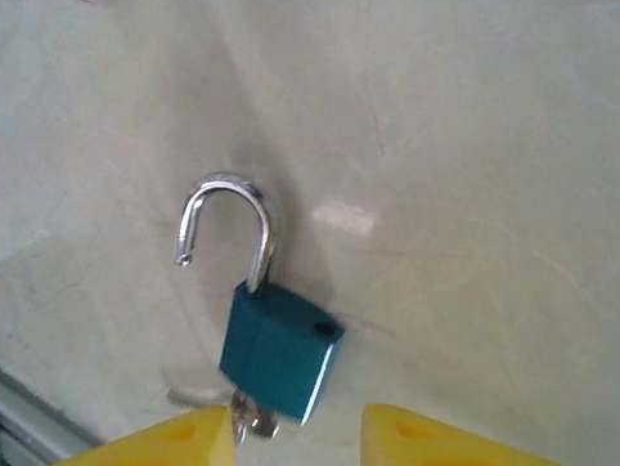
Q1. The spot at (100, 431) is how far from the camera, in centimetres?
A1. 18.2 centimetres

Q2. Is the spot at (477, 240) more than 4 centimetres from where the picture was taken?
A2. Yes

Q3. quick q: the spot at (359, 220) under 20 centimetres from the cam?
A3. Yes

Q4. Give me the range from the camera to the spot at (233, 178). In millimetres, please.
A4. 105 millimetres

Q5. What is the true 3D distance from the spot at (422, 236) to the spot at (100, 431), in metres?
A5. 0.152 metres

